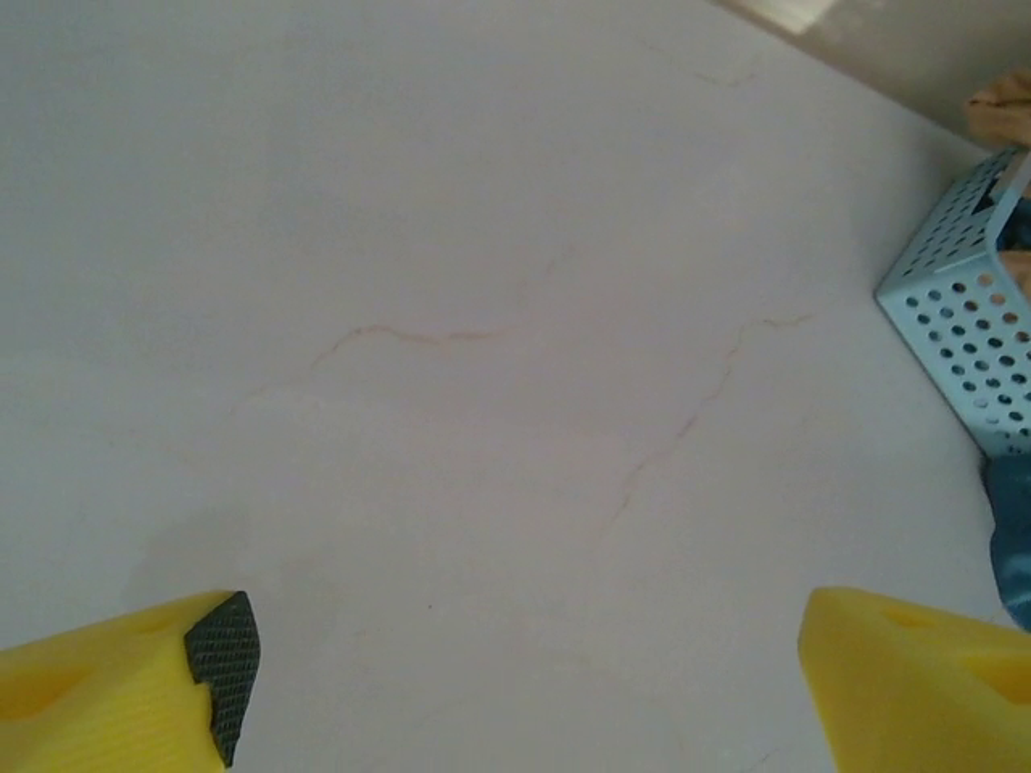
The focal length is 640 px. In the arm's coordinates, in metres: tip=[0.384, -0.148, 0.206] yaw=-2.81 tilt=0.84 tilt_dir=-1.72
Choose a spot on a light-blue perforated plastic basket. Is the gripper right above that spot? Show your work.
Light-blue perforated plastic basket: at (957, 306)
Spot straight below the gripper: (316, 583)
Gap right in the image ≈ 0.380 m
Gap up in the image ≈ 0.162 m
Image right, in the arm's axes = (cos(yaw), sin(yaw)) = (cos(-2.81), sin(-2.81)) = (-0.946, -0.326)
Image up, in the arm's axes = (-sin(yaw), cos(yaw)) = (0.326, -0.946)
Move = gap right · image right + gap up · image up = 0.380 · (-0.946, -0.326) + 0.162 · (0.326, -0.946) = (-0.307, -0.277) m
Goal = tip + move = (0.384, -0.148) + (-0.307, -0.277) = (0.077, -0.425) m
Length of the move = √((-0.307)² + (-0.277)²) = 0.413 m
Lined up (within 0.02 m)? 0.413 ≥ 0.02, so no
